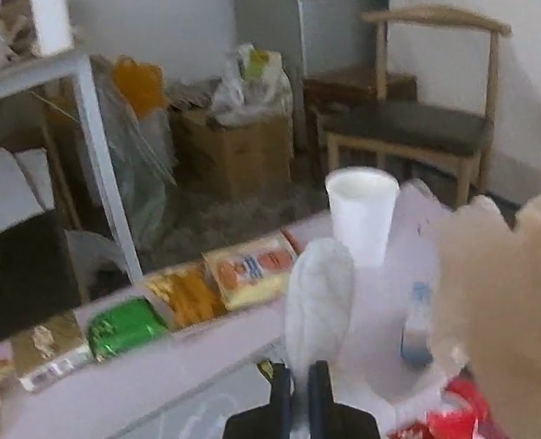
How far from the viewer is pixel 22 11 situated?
132.1 cm

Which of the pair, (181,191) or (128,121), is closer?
(128,121)

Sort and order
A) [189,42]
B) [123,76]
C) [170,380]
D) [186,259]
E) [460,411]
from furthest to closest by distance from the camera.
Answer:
[189,42], [123,76], [186,259], [170,380], [460,411]

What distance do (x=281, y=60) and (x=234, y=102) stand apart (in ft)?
1.263

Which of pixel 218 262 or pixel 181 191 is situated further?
pixel 181 191

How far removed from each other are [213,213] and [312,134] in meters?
0.460

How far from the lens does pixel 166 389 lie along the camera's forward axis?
12.48 inches

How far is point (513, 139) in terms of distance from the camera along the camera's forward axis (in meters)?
1.338

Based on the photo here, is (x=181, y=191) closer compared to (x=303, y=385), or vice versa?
(x=303, y=385)

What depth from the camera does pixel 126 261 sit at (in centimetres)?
103.6

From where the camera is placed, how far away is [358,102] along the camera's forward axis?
1339 millimetres

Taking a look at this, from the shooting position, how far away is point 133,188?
4.857 ft

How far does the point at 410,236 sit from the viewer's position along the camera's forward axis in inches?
18.82

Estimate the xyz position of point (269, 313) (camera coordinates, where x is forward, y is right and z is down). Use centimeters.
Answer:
(38.7, -0.1, 8.6)

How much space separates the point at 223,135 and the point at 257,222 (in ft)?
1.164

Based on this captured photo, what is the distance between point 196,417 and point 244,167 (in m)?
1.412

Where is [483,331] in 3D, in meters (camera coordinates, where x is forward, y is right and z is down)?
(0.139, 0.077, 0.039)

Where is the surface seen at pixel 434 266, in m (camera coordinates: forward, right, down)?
(0.425, 0.171, 0.047)

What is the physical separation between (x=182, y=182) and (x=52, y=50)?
41.90 inches

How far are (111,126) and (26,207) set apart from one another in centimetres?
39.8

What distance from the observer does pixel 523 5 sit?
1141mm

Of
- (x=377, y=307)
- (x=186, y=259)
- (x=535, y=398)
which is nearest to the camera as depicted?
(x=535, y=398)

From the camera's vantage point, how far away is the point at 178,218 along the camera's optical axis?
155.5 cm
